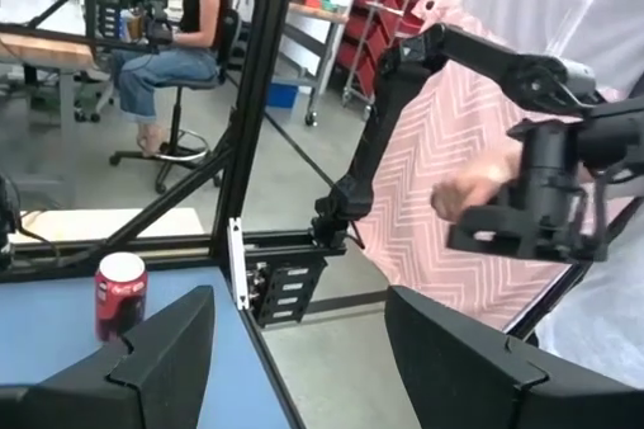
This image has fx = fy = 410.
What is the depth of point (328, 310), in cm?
198.8
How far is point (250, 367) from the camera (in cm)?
59.9
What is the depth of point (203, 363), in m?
0.093
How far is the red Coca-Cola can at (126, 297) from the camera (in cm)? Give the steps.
Actual size ≈ 6.2 cm
Edges: (95, 297), (145, 297)
Size in the image = 145 − 95 = 50 px
Depth = focal length × actual size / size in the image = 410 × 6.2 / 50 = 50.8 cm
